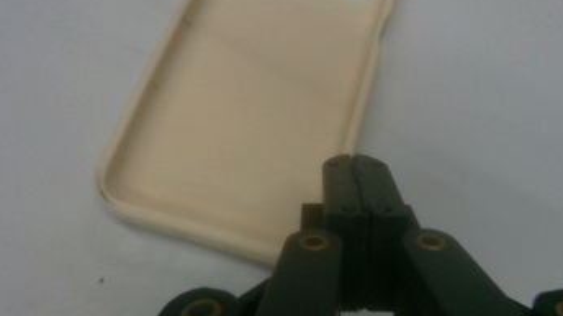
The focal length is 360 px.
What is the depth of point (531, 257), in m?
0.126
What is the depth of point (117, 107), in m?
0.136
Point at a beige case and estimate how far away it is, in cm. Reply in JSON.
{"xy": [247, 105], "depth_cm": 13.8}
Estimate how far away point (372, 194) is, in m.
0.084
